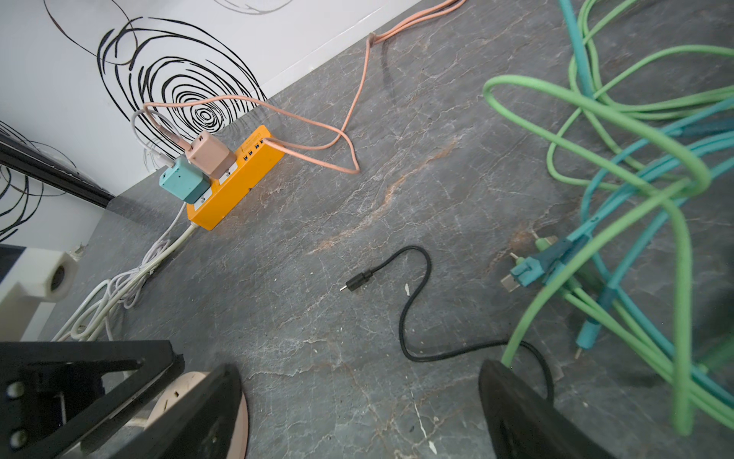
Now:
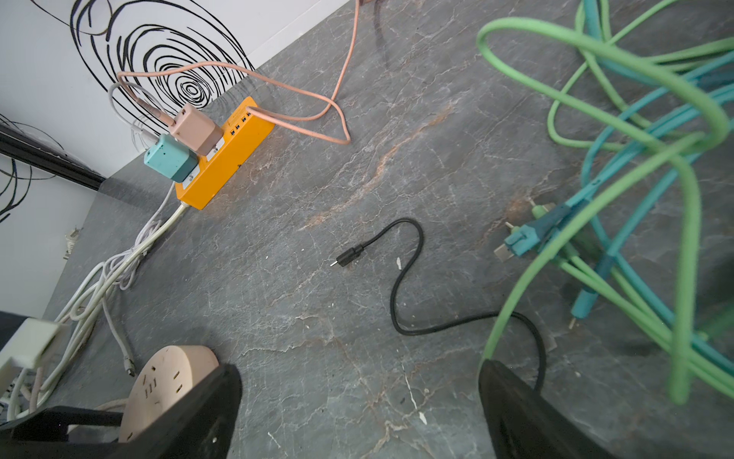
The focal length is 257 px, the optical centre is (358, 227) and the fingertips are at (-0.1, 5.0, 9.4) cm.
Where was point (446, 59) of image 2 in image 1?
[450, 98]
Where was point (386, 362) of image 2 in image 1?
[395, 389]
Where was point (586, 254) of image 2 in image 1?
[588, 286]
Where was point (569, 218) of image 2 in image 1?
[571, 252]
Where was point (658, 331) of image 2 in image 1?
[659, 362]
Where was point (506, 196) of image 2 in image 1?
[510, 227]
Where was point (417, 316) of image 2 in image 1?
[426, 343]
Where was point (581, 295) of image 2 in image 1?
[585, 326]
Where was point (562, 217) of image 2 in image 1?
[565, 251]
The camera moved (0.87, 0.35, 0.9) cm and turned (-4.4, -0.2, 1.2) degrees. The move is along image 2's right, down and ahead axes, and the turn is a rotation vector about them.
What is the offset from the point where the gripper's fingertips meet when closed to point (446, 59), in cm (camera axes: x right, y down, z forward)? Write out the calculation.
Same point in image 1: (450, 98)
Lens distortion: small, but non-square pixels can throw off triangulation
Depth by eye: about 24.1 cm
Right of the camera: about 8.3 cm
Down from the camera: about -14.8 cm
Offset = (right, down, depth) - fingertips = (8.3, -14.8, 24.1) - (-0.1, 5.0, 9.4) = (8.4, -19.8, 14.7) cm
Is that point where the fingertips would close? no
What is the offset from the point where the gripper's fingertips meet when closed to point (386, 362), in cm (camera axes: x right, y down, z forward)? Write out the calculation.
Same point in image 1: (395, 389)
Lens distortion: small
Corrected for the turn = (395, 389) rotated by (4.4, 0.2, -1.2) degrees = (397, 362)
Shift in x = 397 - 386 = 11 px
Pixels from centre = 397 - 358 = 39 px
Depth = (focal length * move right - pixels from centre * move ahead) / shift = (257 * 0.87 - 39 * 0.9) / 11 = (223.59 - 35.1) / 11 = 188.49 / 11 = 17.1 cm
Right of the camera: about 1.9 cm
Down from the camera: about 8.5 cm
Offset = (right, down, depth) - fingertips = (1.9, 8.5, 17.1) - (-0.1, 5.0, 9.4) = (2.0, 3.5, 7.7) cm
Is that point where the fingertips would close? no
